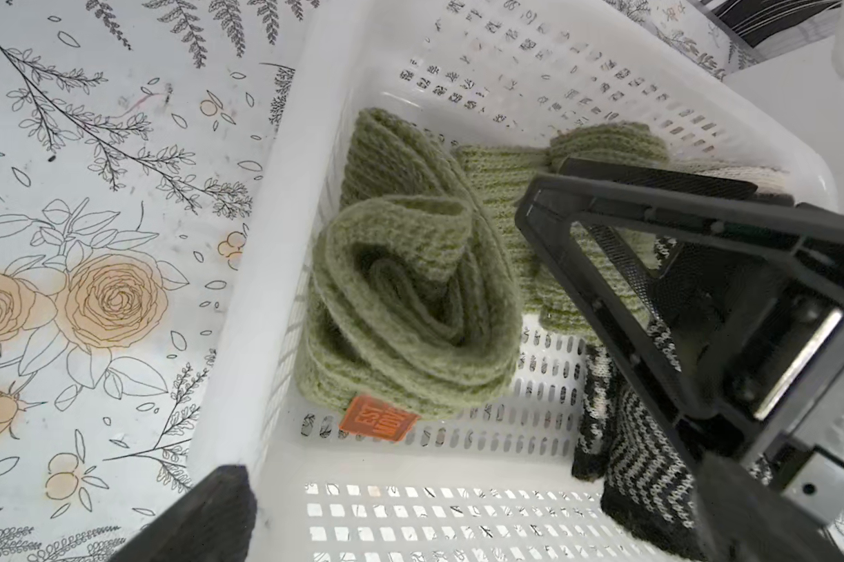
[request] Is the scarf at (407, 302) on the gripper's line, within 1 centimetre? (yes/no)
[reply] no
[request] How far forward, along the gripper's axis, is the scarf from the tips of the jaws?
[reply] approx. 8.6 centimetres
